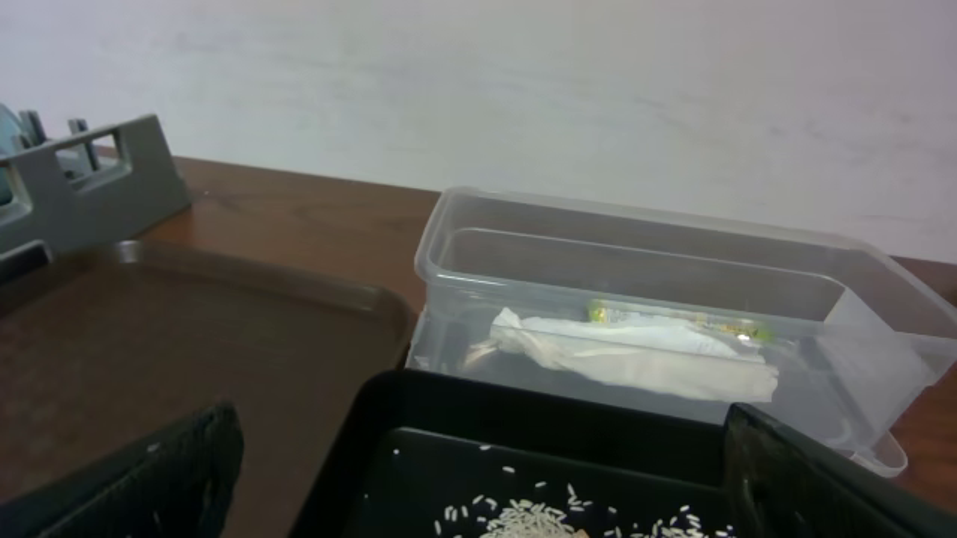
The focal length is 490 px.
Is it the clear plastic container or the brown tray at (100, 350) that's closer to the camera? The brown tray.
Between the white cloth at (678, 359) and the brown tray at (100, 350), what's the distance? 0.399 metres.
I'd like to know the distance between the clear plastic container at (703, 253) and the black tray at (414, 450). 0.263 metres.
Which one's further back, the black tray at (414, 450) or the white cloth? The white cloth.
